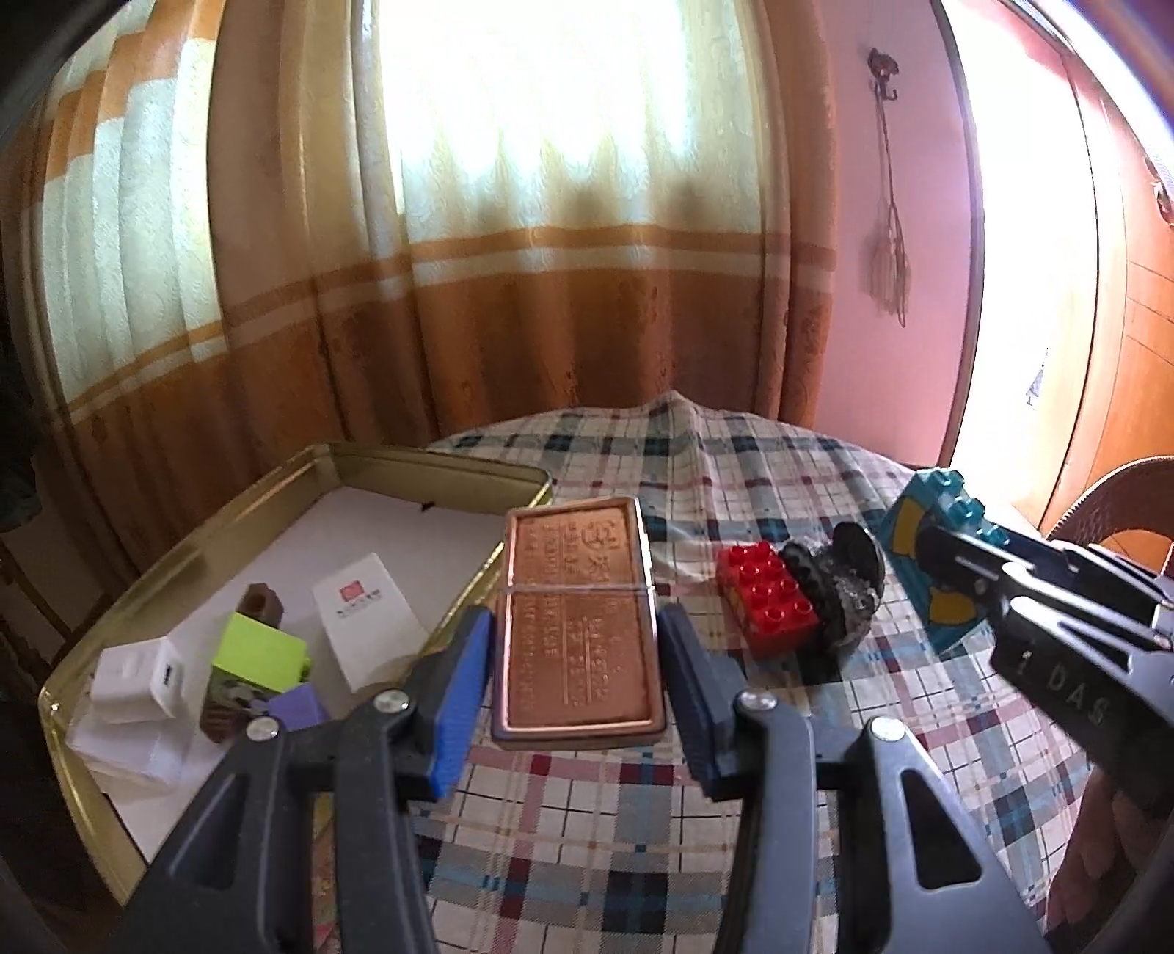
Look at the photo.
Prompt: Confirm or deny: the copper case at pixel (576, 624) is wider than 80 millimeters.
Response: No

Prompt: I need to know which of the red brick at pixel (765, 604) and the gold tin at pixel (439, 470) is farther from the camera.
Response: The gold tin is the more distant one.

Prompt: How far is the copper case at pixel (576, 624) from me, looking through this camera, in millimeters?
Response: 111 millimeters, roughly.

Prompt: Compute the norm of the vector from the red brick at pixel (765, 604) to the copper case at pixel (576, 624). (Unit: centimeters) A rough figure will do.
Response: Approximately 12 centimeters.

